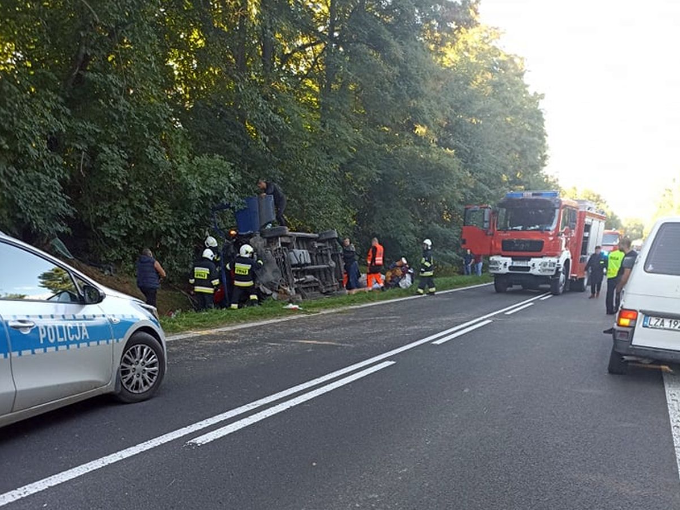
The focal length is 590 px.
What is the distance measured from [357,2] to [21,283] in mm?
18269

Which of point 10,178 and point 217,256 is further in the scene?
point 217,256

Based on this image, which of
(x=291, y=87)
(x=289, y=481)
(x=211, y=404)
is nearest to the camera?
(x=289, y=481)

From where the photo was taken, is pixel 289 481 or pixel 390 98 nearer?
pixel 289 481

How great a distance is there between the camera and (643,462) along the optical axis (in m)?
4.19

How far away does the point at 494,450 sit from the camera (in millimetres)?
4387

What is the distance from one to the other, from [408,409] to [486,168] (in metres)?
27.0

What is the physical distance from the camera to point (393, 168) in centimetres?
2397

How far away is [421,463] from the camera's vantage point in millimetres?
4102

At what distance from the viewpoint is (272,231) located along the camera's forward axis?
14.8 m

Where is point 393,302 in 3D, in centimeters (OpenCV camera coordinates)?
(139, 125, 1539)

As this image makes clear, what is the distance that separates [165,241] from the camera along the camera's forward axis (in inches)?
597

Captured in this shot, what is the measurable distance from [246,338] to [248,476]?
537 centimetres

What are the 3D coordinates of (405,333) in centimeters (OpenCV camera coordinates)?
(111, 132, 989)

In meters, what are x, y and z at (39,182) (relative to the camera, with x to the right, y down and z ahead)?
(-5.58, -1.34, 10.91)

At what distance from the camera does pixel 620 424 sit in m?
5.06

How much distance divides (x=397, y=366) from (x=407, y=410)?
6.06ft

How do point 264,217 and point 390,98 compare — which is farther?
point 390,98

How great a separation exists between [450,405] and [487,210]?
46.1 feet

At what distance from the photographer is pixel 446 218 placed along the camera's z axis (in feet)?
100

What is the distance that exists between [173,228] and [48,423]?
10.5 meters

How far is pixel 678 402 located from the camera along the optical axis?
19.1 feet

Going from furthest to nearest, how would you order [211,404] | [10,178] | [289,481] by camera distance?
[10,178], [211,404], [289,481]
